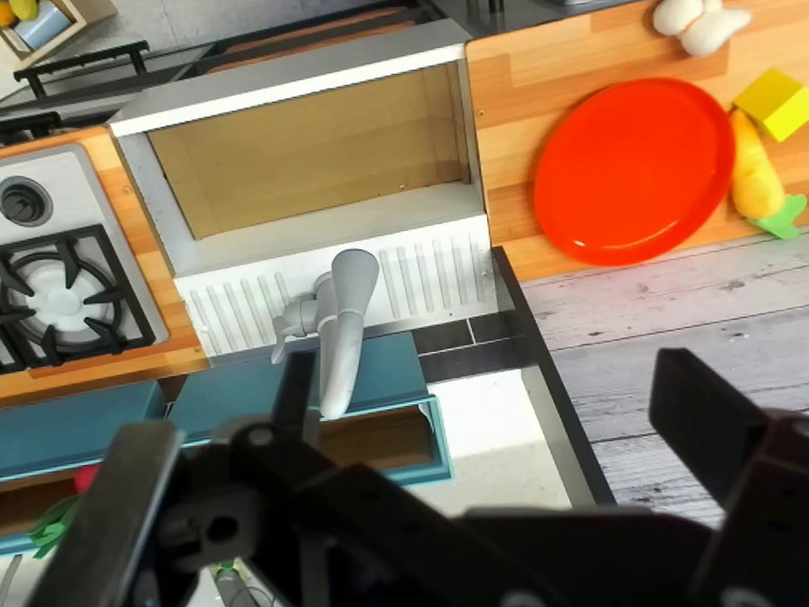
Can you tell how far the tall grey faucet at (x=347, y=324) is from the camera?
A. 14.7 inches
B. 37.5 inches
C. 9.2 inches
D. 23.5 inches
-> D.
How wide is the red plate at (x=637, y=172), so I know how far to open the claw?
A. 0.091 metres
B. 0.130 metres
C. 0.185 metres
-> C.
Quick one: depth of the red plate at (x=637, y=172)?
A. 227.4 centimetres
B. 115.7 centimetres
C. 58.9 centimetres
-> C.
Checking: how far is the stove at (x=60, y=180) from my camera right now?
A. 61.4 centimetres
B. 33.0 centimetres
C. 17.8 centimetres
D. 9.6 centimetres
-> A.
